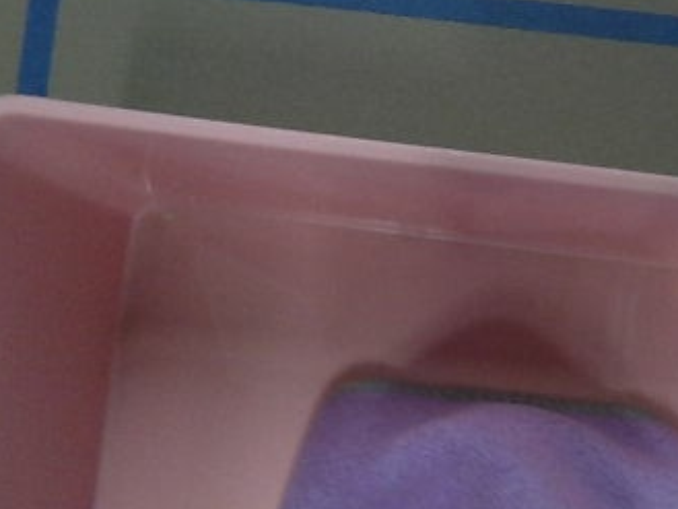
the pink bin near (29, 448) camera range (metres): 0.270
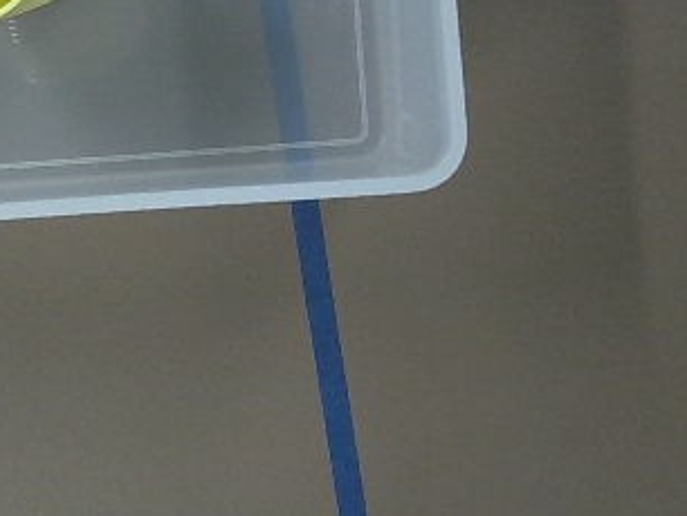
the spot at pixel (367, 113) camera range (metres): 0.372
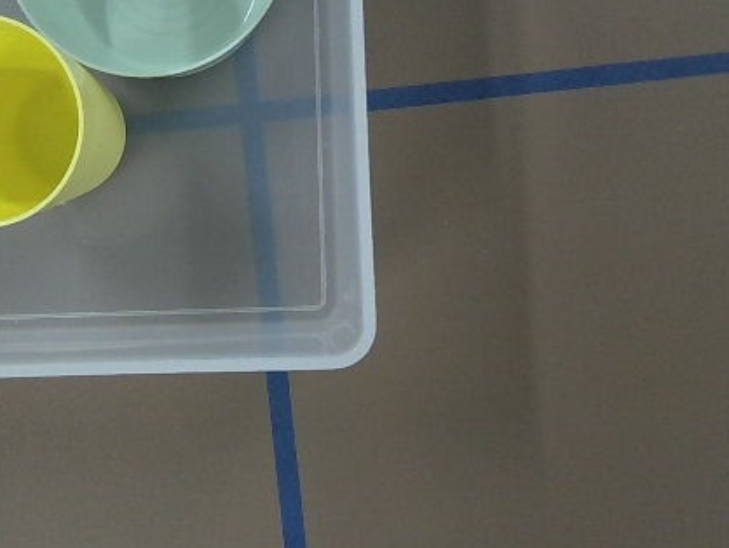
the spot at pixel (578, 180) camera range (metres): 0.384
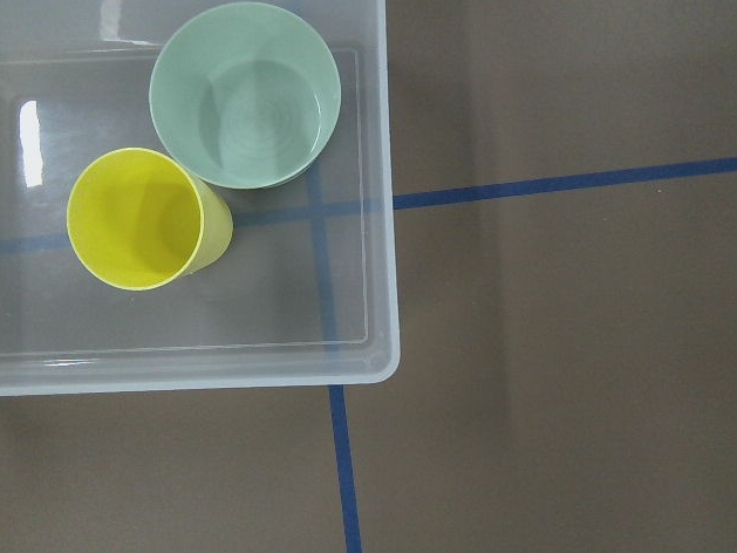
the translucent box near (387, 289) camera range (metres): 0.287
